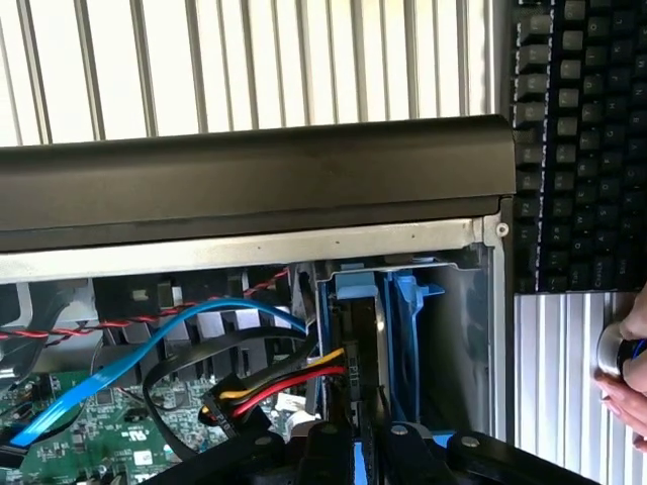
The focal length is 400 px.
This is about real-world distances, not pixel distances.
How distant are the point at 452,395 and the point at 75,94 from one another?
0.329 metres

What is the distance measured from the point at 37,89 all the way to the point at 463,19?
324 millimetres

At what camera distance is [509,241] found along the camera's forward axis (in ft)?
0.484

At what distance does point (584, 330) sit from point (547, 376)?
0.050 meters

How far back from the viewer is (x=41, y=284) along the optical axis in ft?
0.604

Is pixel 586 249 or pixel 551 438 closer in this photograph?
pixel 586 249

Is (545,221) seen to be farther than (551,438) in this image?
No

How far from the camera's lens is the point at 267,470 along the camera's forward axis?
0.094 metres

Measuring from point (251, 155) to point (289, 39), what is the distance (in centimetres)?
19.8

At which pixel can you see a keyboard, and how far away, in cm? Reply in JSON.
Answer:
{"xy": [581, 141], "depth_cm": 28.1}

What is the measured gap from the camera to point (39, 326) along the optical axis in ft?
0.588

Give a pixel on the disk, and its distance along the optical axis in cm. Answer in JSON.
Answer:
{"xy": [368, 328], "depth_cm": 16.6}

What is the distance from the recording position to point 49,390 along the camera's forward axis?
0.299 meters

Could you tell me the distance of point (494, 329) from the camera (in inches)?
6.03

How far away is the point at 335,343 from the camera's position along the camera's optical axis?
0.552 ft

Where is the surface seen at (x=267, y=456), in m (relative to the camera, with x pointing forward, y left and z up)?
(0.094, 0.013, -0.050)

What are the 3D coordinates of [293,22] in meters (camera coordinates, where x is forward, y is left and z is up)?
(0.294, 0.022, 0.168)

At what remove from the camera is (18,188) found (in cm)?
13.7
